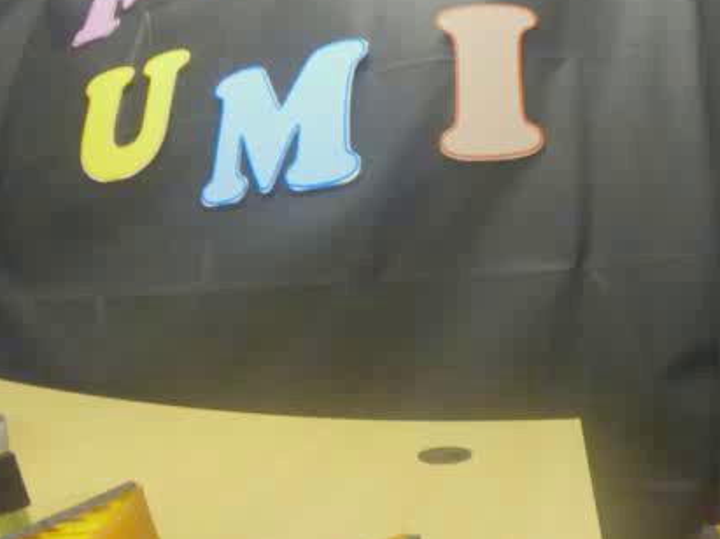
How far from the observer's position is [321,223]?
896mm

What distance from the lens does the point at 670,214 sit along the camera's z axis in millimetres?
717

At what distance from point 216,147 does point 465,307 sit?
0.53 meters

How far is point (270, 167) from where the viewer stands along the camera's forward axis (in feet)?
3.02

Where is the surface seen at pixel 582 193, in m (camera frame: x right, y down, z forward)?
(0.328, -0.133, 0.785)

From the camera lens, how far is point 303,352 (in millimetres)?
898

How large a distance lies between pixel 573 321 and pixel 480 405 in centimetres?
20.4

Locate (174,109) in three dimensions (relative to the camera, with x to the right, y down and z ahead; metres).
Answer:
(-0.370, -0.327, 0.983)

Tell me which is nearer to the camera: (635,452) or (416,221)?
(635,452)

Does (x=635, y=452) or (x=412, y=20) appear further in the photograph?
(x=412, y=20)

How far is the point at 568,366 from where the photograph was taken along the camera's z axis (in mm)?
779

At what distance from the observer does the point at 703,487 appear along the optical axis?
63.0 centimetres

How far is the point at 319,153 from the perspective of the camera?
0.91 meters

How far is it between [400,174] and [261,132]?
26.5 cm

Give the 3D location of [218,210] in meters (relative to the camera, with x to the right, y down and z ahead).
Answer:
(-0.249, -0.111, 0.943)

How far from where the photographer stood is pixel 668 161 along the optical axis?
0.72m

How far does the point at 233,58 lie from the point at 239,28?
0.07 meters

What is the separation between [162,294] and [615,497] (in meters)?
0.83

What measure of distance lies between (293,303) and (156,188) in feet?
1.18

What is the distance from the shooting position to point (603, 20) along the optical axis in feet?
2.57
